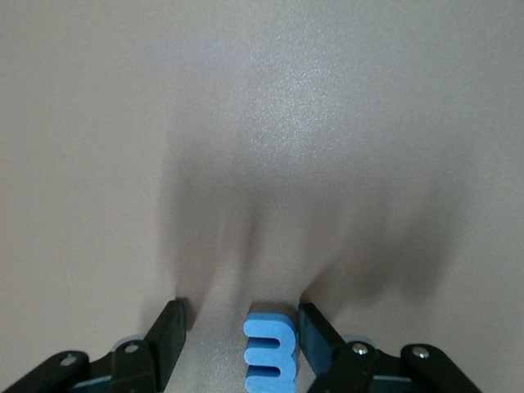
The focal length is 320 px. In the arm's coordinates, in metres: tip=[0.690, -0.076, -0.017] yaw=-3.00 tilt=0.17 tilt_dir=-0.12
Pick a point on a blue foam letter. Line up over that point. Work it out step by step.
Blue foam letter: at (270, 358)
Where the gripper would land: (242, 313)
Offset right in the image ≈ 0.018 m
Offset up in the image ≈ -0.012 m
Image right, in the arm's axes = (cos(yaw), sin(yaw)) = (cos(-3.00), sin(-3.00)) = (-0.990, -0.141)
Image up, in the arm's axes = (-sin(yaw), cos(yaw)) = (0.141, -0.990)
Move = offset right × image right + offset up × image up = 0.018 × (-0.990, -0.141) + (-0.012) × (0.141, -0.990) = (-0.020, 0.009) m
Goal = tip + move = (0.690, -0.076) + (-0.020, 0.009) = (0.670, -0.067) m
Length of the move = √((-0.020)² + 0.009²) = 0.022 m
Already lined up (within 0.02 m)? 0.022 ≥ 0.02, so no
